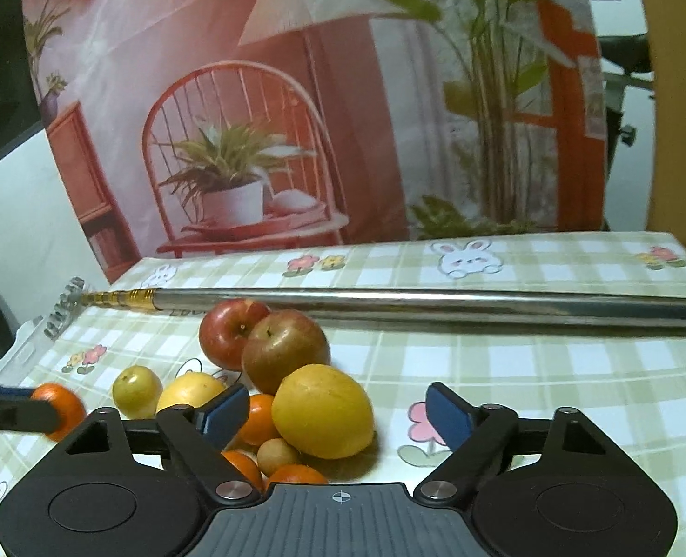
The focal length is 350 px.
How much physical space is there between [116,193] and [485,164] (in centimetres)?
79.8

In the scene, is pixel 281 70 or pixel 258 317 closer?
pixel 258 317

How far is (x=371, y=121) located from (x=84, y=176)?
718 mm

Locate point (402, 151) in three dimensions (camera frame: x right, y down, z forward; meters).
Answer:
(0.099, -0.215, 0.559)

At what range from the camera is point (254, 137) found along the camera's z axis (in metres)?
0.59

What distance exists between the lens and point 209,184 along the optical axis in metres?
0.65

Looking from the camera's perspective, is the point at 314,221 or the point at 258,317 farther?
the point at 314,221

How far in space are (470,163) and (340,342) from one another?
16.21 inches

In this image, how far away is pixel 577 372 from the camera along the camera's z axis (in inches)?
8.05

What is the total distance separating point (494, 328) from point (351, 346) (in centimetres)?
12.1

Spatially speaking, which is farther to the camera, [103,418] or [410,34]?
[410,34]

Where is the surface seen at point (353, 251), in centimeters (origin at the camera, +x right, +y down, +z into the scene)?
(1.3, -3.5, 44.1)

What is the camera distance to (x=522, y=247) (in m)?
0.37

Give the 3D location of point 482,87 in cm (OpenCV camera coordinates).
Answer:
(21.9, -30.7, 46.4)

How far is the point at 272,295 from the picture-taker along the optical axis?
0.33m

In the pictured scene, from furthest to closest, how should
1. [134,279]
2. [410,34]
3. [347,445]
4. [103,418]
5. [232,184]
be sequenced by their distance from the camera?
1. [232,184]
2. [134,279]
3. [410,34]
4. [347,445]
5. [103,418]

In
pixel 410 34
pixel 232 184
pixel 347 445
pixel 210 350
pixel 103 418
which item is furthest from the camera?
pixel 232 184

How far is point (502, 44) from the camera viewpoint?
41.5 cm

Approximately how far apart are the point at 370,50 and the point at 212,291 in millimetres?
434

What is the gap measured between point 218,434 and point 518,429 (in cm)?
9.3

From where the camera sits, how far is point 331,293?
313 millimetres

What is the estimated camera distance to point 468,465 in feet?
0.21

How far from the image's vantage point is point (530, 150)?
0.49 meters
